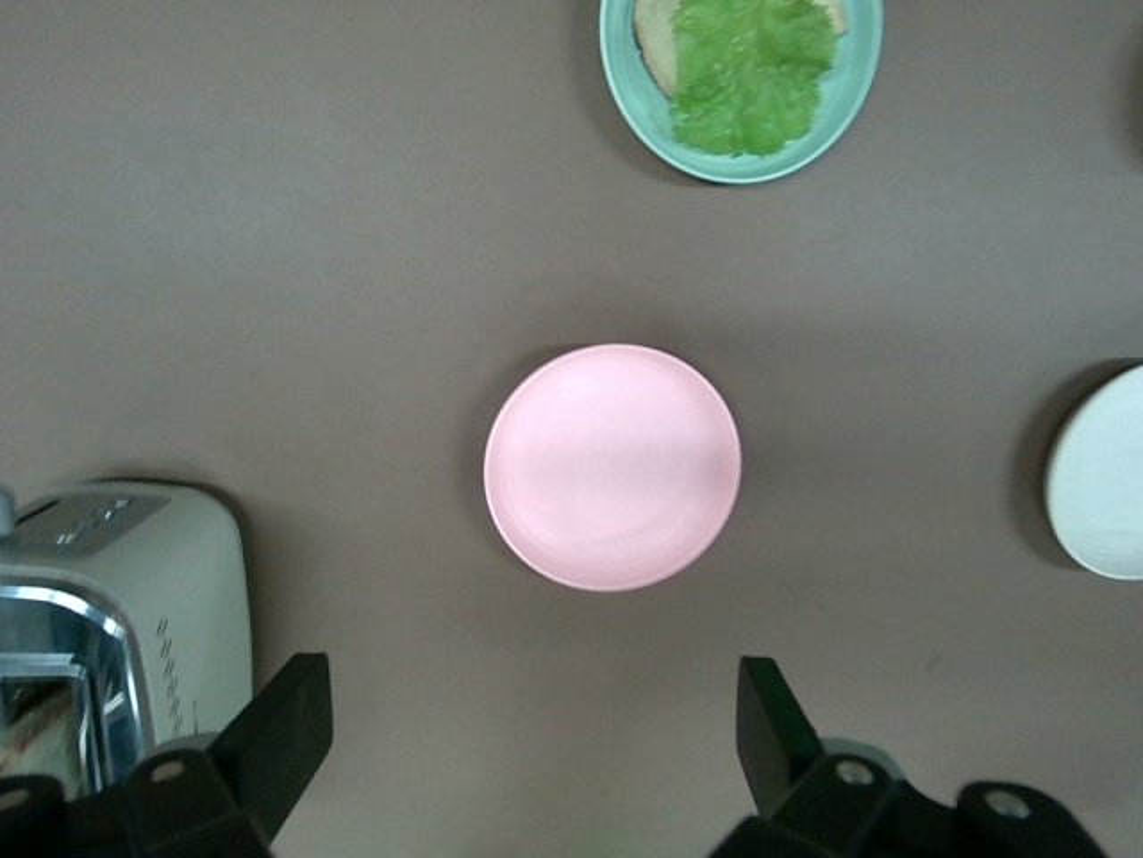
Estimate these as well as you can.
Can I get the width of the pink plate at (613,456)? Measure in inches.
approximately 7.8 in
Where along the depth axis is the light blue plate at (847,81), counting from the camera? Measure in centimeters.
approximately 49.4 cm
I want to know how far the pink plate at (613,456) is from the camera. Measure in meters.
approximately 0.555 m
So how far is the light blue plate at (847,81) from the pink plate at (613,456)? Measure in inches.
approximately 12.7 in
